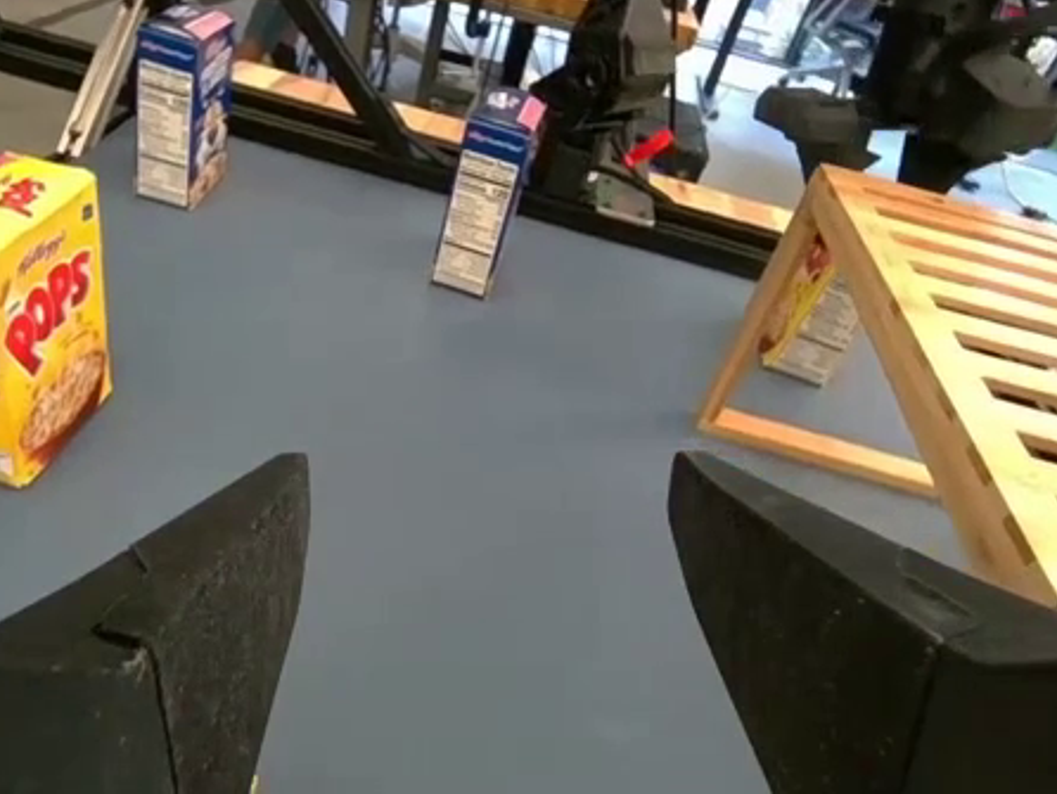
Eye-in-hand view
the blue box seen at (186, 36) max extent (inches):
5
the blue box seen at (186, 36) distance from lens (inches):
18
